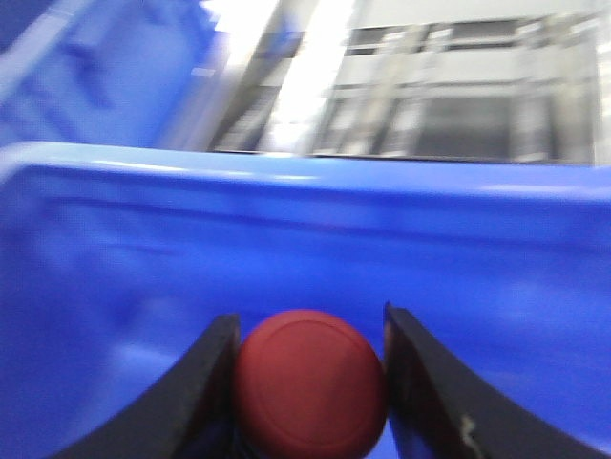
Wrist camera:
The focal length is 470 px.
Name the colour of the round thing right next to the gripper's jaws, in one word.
Red
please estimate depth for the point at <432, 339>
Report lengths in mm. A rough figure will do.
96
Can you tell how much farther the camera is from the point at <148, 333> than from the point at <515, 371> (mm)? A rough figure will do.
69
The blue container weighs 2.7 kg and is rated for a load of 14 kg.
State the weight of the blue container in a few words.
It weighs 2.7 kg.
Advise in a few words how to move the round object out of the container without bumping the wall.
Lift it straight up, clear of the rim.
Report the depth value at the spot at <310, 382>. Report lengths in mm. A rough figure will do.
101
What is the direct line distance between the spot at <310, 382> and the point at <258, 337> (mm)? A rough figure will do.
15
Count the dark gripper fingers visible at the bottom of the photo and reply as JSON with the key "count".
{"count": 2}
